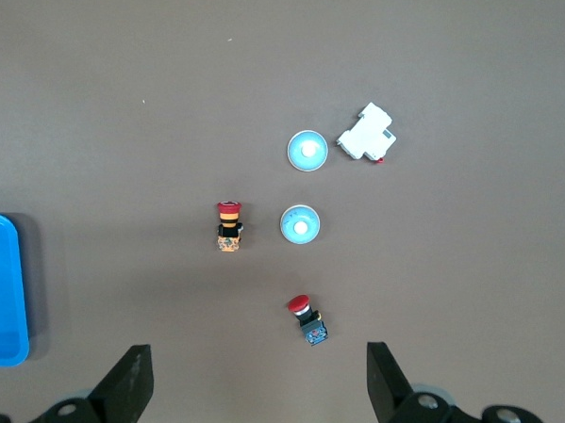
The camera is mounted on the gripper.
The range from the camera to the white breaker block at x=368, y=134 is 0.548 m.
distance from the red push button at x=307, y=319 to the spot at pixel x=283, y=270 is roughly 0.090 m
In camera coordinates, the spot at pixel x=277, y=352 has a depth of 0.632 m.
From where the picture was taken, the red push button at x=307, y=319 is about 0.597 m away.
The orange-and-red switch at x=227, y=225 sits 0.578 m from the camera.
